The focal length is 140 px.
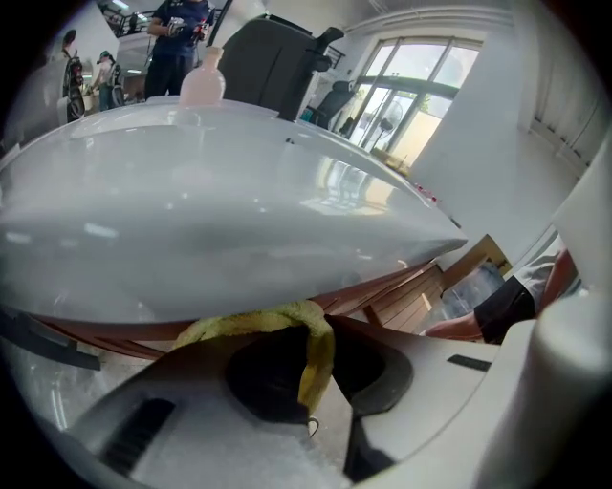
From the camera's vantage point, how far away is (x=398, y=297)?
3.291 ft

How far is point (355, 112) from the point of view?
3.33m

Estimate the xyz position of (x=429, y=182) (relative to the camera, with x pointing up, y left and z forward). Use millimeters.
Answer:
(1025, -1996, 1910)

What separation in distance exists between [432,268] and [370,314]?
1.58 m

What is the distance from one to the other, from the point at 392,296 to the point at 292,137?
1169 millimetres

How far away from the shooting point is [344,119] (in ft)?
11.74

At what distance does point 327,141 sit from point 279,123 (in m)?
0.10

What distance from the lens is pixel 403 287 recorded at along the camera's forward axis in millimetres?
1106

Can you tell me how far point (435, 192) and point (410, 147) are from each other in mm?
1276

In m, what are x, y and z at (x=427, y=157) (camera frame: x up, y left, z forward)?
(1.502, -2.025, 1.861)

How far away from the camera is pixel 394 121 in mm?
2524

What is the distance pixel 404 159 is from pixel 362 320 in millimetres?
3254

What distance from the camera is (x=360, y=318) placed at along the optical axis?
87.0 cm

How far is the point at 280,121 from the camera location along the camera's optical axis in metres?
0.22

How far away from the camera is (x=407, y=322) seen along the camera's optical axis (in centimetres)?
87.5

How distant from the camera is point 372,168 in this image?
0.987ft

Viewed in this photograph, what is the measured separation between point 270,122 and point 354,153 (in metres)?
0.19

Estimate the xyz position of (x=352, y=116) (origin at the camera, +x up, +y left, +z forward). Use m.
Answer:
(3.819, -1.252, 3.388)
